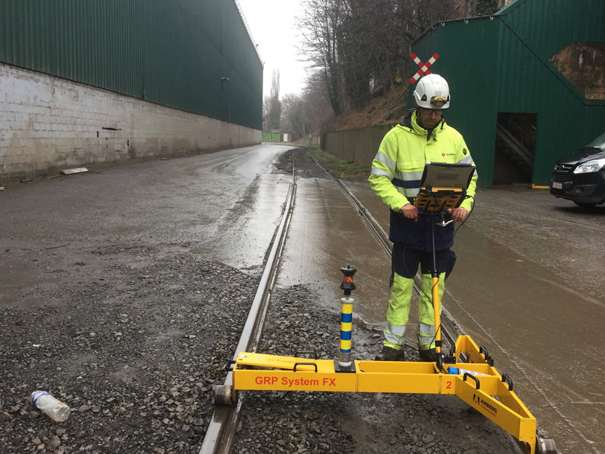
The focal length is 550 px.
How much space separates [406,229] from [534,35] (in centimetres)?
1700

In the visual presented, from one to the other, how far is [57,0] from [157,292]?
1447 centimetres

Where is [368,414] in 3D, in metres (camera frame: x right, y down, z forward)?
(0.41, 1.15, 3.35)

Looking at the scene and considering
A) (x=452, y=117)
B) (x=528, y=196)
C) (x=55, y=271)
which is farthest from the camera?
(x=452, y=117)

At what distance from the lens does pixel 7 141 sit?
14.0 meters

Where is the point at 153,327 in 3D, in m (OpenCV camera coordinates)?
(-1.25, 0.85, 4.64)

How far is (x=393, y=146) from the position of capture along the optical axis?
3808mm

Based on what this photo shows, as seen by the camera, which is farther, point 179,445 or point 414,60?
point 414,60

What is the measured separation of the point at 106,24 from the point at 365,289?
1924 cm

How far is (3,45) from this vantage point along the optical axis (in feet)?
44.9

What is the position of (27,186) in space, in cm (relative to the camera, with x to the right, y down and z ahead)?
(-680, -100, 1381)

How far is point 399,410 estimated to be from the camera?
3.39 meters

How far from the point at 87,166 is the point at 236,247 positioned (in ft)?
44.0

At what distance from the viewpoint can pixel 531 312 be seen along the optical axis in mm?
5234

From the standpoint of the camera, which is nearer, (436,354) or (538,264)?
(436,354)

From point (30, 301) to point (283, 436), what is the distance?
3.26m

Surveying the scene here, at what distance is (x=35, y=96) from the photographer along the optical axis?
15.3m

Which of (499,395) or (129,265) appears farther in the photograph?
(129,265)

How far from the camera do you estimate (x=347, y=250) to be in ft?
25.7

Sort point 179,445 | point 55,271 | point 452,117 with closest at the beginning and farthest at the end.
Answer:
point 179,445 → point 55,271 → point 452,117

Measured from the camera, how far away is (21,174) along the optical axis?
14.8 meters

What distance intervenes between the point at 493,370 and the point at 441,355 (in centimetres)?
33

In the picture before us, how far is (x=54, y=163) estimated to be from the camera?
16.7 m
